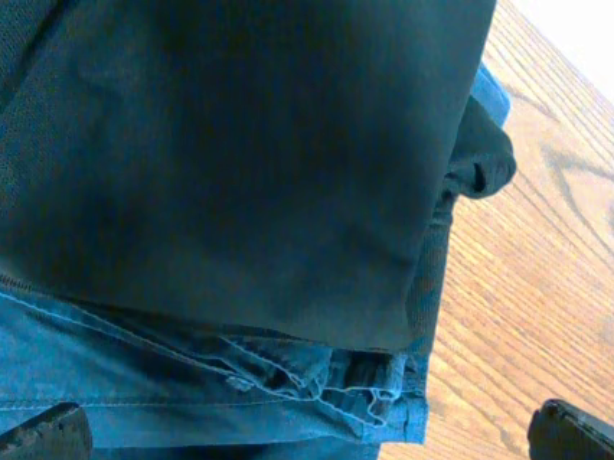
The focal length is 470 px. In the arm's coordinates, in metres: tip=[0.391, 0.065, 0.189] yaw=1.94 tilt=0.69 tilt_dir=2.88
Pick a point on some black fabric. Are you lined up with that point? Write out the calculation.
Black fabric: at (175, 157)
Where the gripper would land if it went straight down: (194, 361)
Error right in the picture ≈ -0.016 m
Error up in the picture ≈ 0.074 m
Picture right, in the arm's axes = (cos(yaw), sin(yaw)) = (cos(1.94), sin(1.94)) = (-0.361, 0.933)
Picture up, in the arm's axes = (-sin(yaw), cos(yaw)) = (-0.933, -0.361)
Move = error right × picture right + error up × picture up = -0.016 × (-0.361, 0.933) + 0.074 × (-0.933, -0.361) = (-0.063, -0.042) m
New position = tip + move = (0.391, 0.065) + (-0.063, -0.042) = (0.328, 0.023) m
Distance to move = √((-0.063)² + (-0.042)²) = 0.076 m
Lined up (within 0.02 m)? 0.076 ≥ 0.02, so no
